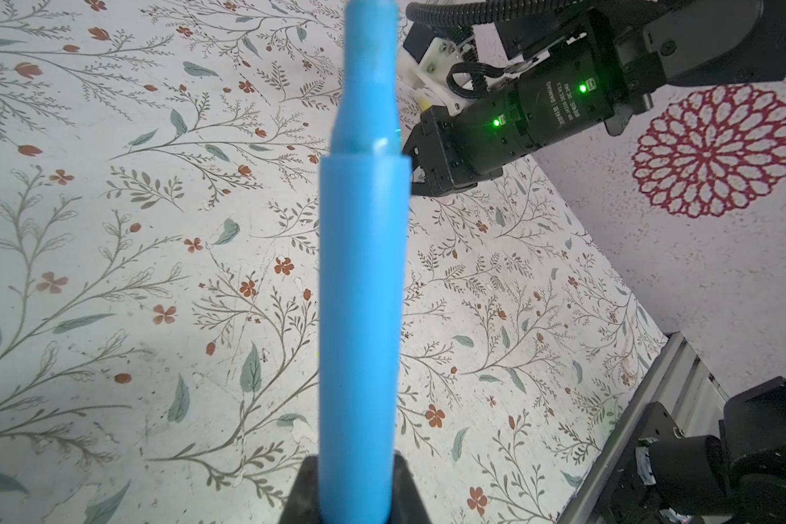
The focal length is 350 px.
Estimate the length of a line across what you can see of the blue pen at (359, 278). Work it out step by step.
Real size ≈ 1.4 cm
Endpoints: (320, 278), (404, 279)
Apparent size = sqrt((404 - 320)^2 + (279 - 278)^2) = 84 px
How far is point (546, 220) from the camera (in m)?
0.539
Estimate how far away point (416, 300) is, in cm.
33.5
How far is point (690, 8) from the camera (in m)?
0.181
